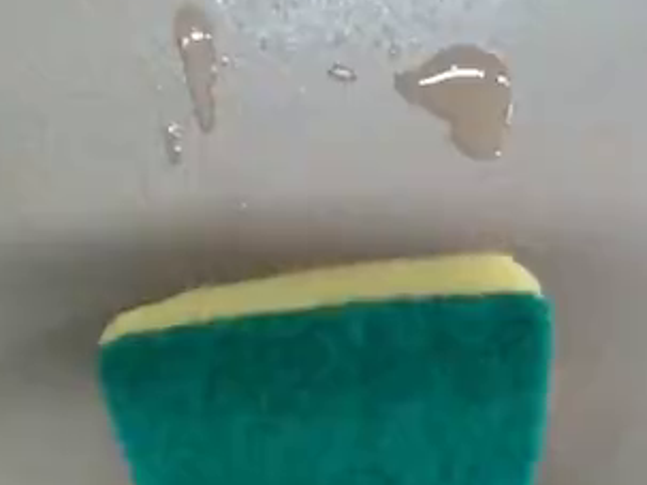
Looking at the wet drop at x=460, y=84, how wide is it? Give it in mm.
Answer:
18 mm
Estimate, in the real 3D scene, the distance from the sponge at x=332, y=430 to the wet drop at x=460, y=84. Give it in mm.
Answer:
65 mm
